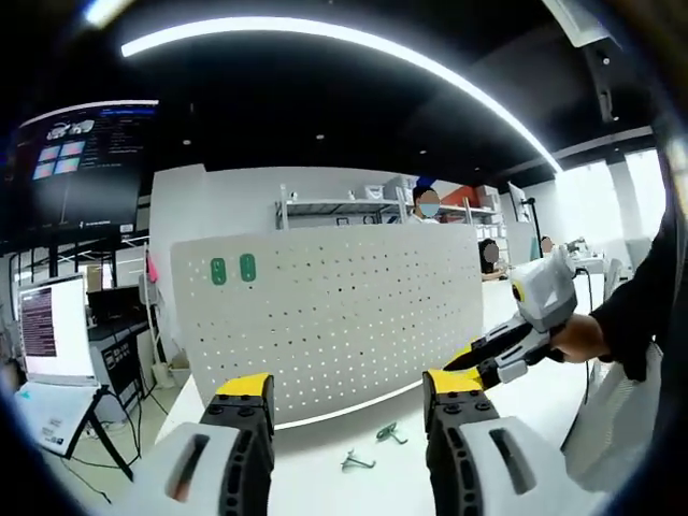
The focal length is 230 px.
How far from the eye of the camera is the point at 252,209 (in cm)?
268.3

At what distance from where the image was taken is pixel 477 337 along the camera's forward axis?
55.2 cm

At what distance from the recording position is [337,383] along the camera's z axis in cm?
39.6

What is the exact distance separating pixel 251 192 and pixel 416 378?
291.0cm

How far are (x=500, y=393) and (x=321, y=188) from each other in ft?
10.350

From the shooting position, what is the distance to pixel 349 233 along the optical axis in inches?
16.54

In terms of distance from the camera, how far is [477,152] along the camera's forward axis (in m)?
3.145

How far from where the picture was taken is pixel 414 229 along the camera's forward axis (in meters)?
0.477

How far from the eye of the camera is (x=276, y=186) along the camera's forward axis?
2843 millimetres

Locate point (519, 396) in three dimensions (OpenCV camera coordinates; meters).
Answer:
(0.341, 0.253, 0.293)

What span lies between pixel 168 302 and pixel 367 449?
274.3 cm

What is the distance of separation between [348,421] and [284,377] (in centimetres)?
15.3

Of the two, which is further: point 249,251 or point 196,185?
point 196,185

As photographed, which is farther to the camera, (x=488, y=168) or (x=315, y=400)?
(x=488, y=168)

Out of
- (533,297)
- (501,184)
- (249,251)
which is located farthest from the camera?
(501,184)

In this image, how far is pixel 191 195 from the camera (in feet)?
7.599

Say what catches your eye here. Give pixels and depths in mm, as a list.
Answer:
- pegboard (323, 311): 394 mm

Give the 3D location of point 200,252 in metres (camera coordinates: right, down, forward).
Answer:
(-0.242, -0.025, 0.322)
